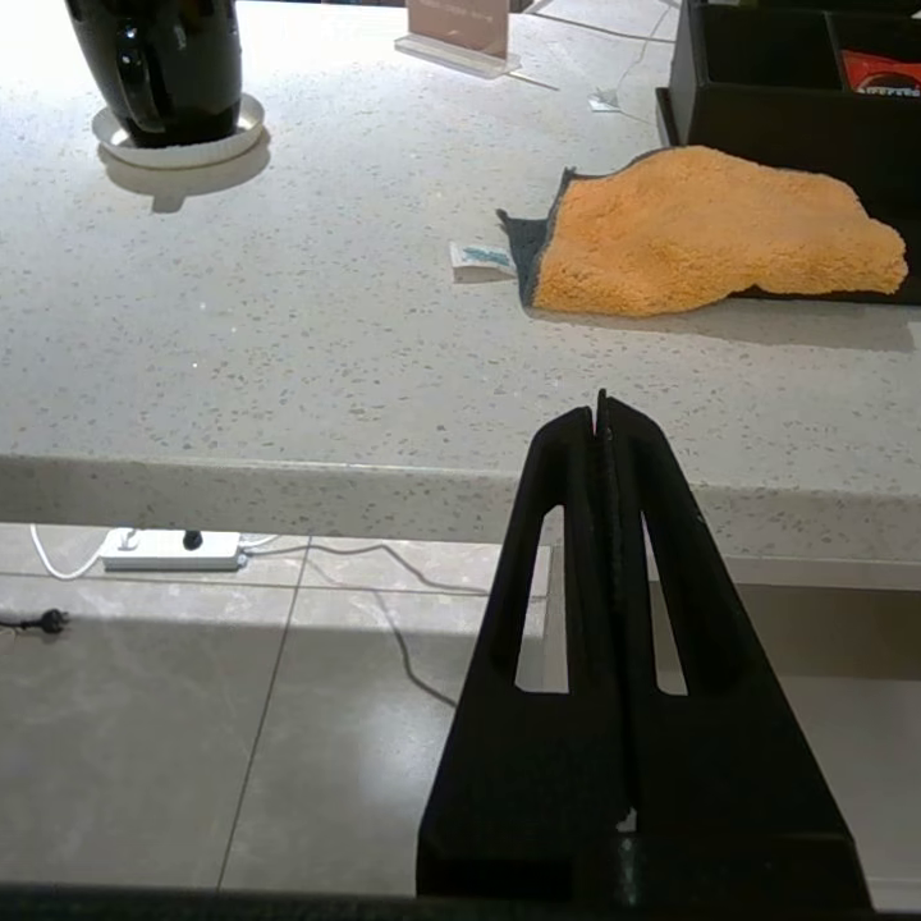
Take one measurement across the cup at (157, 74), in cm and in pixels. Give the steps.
Physical size ≈ 7.9 cm
Edge pixels: (92, 74), (241, 74)
Size in pixels = 241 - 92 = 149 px
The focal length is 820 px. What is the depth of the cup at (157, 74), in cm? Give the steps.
Distance = focal length × physical size / size in pixels = 820 × 7.9 / 149 = 43.5 cm
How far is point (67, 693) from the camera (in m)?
1.251
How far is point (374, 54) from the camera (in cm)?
59.4
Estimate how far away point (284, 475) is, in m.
0.308
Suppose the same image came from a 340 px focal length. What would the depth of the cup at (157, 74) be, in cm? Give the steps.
Distance = focal length × physical size / size in pixels = 340 × 7.9 / 149 = 18.0 cm
